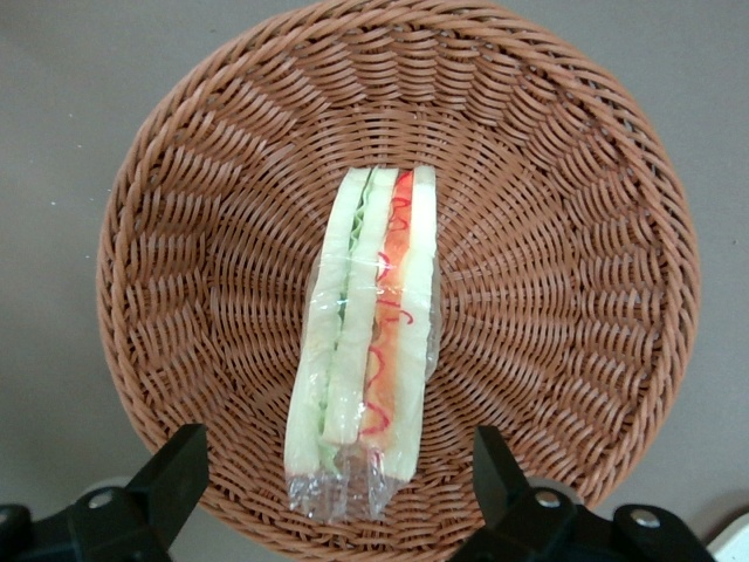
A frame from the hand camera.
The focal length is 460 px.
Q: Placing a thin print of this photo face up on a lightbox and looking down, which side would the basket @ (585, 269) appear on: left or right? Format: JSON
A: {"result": "right"}
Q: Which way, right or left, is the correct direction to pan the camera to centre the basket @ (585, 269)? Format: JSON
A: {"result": "right"}
